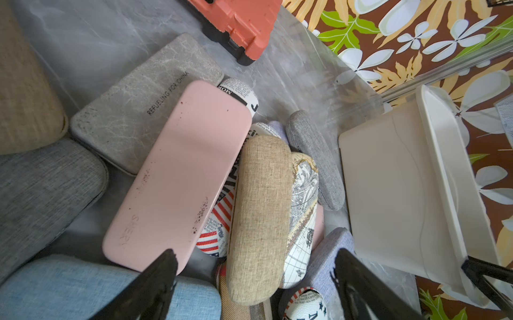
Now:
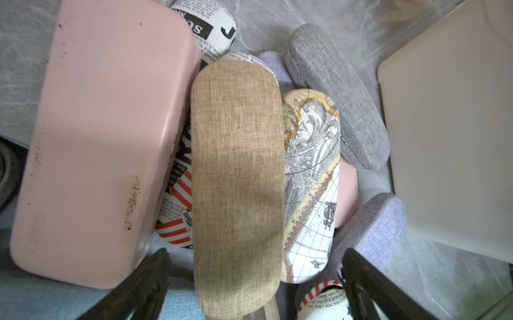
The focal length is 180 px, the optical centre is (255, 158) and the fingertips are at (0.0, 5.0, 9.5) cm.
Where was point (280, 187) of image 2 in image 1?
[288, 214]
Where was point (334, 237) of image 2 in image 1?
[310, 255]
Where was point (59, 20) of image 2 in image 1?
[182, 99]
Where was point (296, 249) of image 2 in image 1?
[288, 260]
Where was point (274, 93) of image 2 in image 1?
[289, 157]
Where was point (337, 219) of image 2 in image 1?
[312, 242]
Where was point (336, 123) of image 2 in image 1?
[316, 177]
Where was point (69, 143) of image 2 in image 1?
[169, 171]
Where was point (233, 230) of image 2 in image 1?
[262, 238]
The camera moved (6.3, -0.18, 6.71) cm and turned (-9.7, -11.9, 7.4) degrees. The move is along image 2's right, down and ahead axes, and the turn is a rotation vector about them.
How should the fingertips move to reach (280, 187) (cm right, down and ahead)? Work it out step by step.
Same point in image 1: (288, 214)
Lens distortion: small
Without the rotation = (288, 214) rotated by (9.7, 11.9, -7.4) degrees = (332, 177)
Parallax in x = 332 - 280 = 52 px
Pixels from centre = 332 - 255 = 77 px
Depth = (focal length · move right - pixels from centre · move ahead) / parallax = (180 · 6.3 - 77 · 6.71) / 52 = (1134 - 516.67) / 52 = 617.33 / 52 = 11.9 cm
Right of the camera = (x - centre x) · depth / focal length = (280 - 255) · 11.9 / 180 = 1.7 cm
Down from the camera = (y - centre y) · depth / focal length = (187 - 158) · 11.9 / 180 = 1.9 cm
Offset = (right, down, depth) - fingertips = (1.7, 1.9, 11.9) - (0.0, 5.0, 9.5) = (1.7, -3.1, 2.4) cm
Between the fingers? no
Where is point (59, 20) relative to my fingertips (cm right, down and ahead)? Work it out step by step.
Same point in image 1: (182, 99)
Lens distortion: small
Without the rotation = (182, 99) rotated by (9.7, 11.9, -7.4) degrees = (211, 76)
Parallax in x = 211 - 59 = 152 px
Pixels from centre = 211 - 255 = -44 px
Depth = (focal length · move right - pixels from centre · move ahead) / parallax = (180 · 6.3 - (-44) · 6.71) / 152 = (1134 - (-295.24)) / 152 = 1429.24 / 152 = 9.4 cm
Right of the camera ≈ -10.3 cm
Down from the camera ≈ -6.7 cm
Offset = (right, down, depth) - fingertips = (-10.3, -6.7, 9.4) - (0.0, 5.0, 9.5) = (-10.3, -11.7, -0.1) cm
Between the fingers? no
